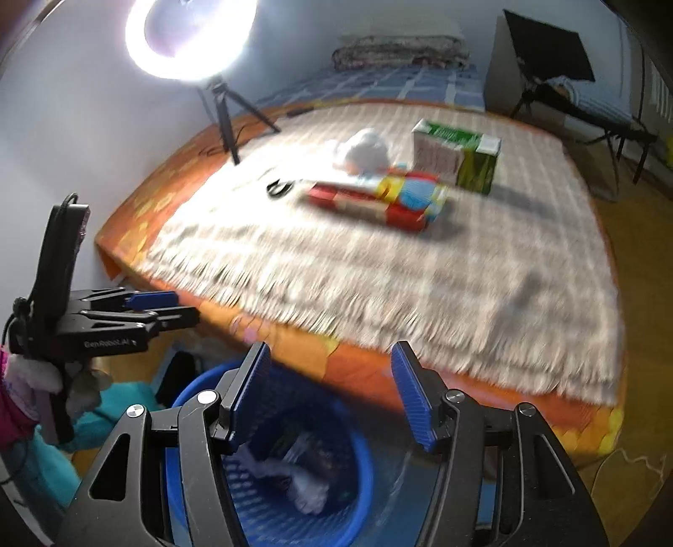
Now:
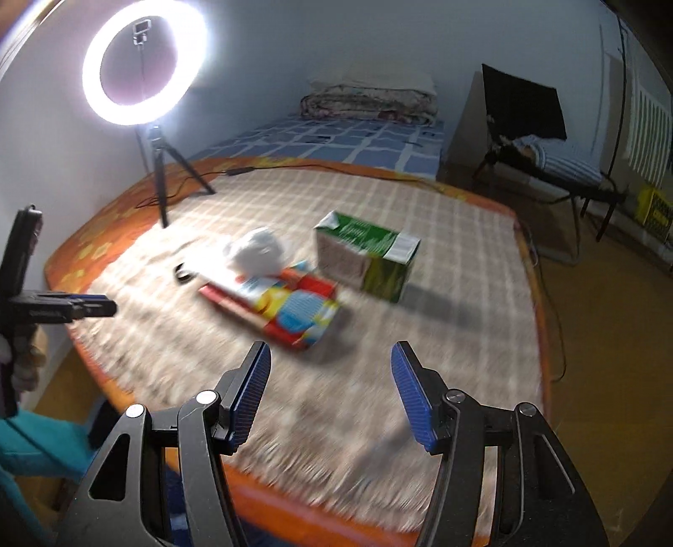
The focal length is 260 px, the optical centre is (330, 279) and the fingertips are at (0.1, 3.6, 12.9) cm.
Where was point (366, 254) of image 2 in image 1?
[461, 149]
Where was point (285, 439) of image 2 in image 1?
[424, 308]
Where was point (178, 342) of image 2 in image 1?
[288, 243]
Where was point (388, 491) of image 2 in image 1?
[521, 350]
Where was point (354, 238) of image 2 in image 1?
[447, 139]
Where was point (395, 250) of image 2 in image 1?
[484, 146]
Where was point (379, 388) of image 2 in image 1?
[494, 257]
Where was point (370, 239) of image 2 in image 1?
[461, 139]
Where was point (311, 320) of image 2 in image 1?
[429, 199]
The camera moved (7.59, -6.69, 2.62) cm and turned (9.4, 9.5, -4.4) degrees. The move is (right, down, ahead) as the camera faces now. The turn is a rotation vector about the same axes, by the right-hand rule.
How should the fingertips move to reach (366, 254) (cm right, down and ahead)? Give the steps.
In image 1: (461, 149)
Lens distortion: too large to triangulate
Estimated depth ~ 24.8 cm
Right of the camera = (x - centre x) * depth / focal length = (366 - 330) * 24.8 / 260 = 3.4 cm
Down from the camera = (y - centre y) * depth / focal length = (254 - 279) * 24.8 / 260 = -2.4 cm
From the fingertips = (right, down, depth) - fingertips = (3.4, -2.4, 24.8) - (0.1, 3.6, 12.9) = (3.3, -6.0, 11.9) cm
Between the fingers? no
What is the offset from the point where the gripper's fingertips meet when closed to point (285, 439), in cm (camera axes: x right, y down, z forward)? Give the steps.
In image 1: (424, 308)
Lens distortion: too large to triangulate
Estimated depth ~ 17.9 cm
Right of the camera ~ -3.6 cm
Down from the camera ~ 12.8 cm
From the fingertips = (right, down, depth) - fingertips = (-3.6, 12.8, 17.9) - (0.1, 3.6, 12.9) = (-3.7, 9.2, 5.0) cm
Between the fingers? no
